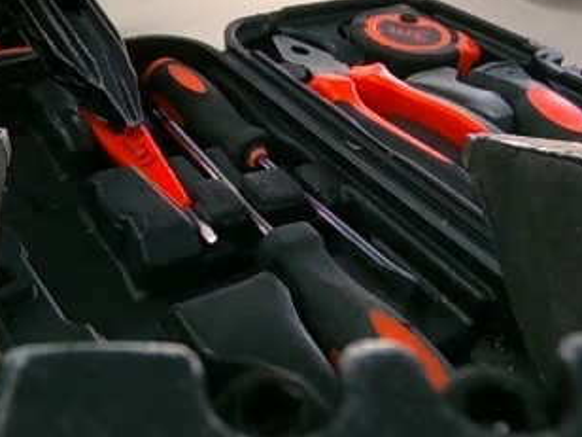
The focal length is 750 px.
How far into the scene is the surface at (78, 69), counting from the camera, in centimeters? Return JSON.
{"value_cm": 27.3}
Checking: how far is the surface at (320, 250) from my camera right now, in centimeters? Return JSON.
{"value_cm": 23.9}
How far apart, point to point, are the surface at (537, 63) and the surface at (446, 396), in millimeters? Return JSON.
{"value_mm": 353}
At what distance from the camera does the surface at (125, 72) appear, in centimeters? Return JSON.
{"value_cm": 28.3}
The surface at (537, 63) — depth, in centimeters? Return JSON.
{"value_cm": 37.8}
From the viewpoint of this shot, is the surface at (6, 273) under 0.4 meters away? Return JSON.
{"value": true}
